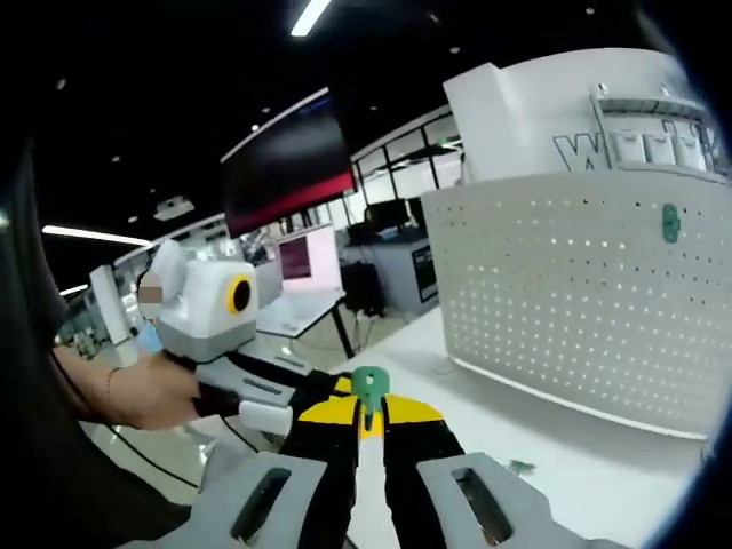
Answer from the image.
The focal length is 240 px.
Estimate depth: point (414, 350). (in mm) 602 millimeters.
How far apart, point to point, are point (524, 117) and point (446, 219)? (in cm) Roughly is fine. 259 centimeters.
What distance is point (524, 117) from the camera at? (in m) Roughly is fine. 1.72 meters.
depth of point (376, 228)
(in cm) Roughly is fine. 293 centimeters.
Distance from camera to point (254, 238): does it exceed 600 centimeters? No.
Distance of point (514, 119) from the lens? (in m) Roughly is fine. 1.76 meters.
